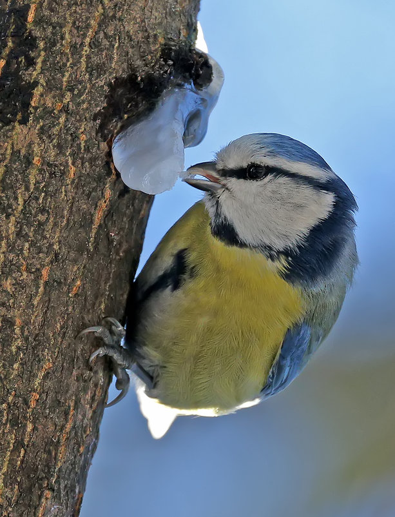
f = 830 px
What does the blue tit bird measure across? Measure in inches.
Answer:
Just about 1.9 inches.
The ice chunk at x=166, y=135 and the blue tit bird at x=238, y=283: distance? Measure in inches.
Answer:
About 1.6 inches.
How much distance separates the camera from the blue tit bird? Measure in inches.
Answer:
It's 8.3 inches away.
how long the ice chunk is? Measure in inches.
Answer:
1.4 inches or so.
